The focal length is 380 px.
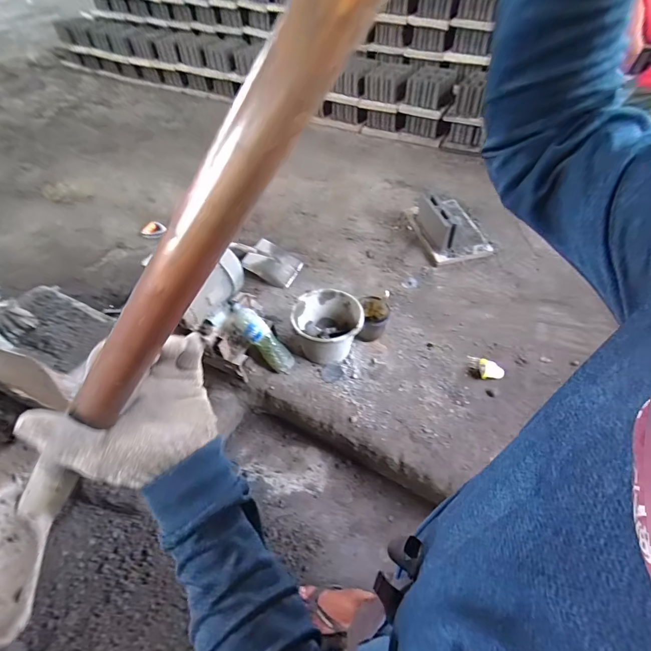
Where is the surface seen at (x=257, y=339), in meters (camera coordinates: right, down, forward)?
(-0.241, 0.050, 1.325)

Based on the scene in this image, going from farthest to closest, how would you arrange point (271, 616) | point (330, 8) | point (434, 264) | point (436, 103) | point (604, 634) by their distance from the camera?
point (436, 103) > point (434, 264) > point (271, 616) > point (330, 8) > point (604, 634)

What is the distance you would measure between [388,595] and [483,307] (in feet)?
4.544

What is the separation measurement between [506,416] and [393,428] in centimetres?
38.2

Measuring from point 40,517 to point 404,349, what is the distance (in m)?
1.239

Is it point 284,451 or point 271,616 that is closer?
point 271,616

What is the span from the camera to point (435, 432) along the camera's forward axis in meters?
1.195

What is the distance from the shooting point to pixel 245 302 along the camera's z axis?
141.8 cm

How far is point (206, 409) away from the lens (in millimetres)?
368

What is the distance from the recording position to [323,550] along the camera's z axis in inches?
46.45

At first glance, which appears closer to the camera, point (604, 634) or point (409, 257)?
point (604, 634)

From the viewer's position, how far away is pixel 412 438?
1201 millimetres

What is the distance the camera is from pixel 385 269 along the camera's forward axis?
1.767 metres

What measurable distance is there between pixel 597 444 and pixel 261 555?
0.283 meters

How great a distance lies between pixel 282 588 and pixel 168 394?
0.203 m

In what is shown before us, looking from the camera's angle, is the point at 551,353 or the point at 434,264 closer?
the point at 551,353

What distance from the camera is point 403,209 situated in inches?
78.79

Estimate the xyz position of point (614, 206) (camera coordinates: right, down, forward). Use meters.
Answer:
(0.210, -0.086, 0.272)

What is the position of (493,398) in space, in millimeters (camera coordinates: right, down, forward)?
(582, 255, 1307)

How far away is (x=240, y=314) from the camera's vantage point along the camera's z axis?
131.5 centimetres

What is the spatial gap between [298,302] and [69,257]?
1345mm

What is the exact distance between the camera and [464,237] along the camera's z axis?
5.786 ft

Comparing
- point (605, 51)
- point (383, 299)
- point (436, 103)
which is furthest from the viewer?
point (436, 103)
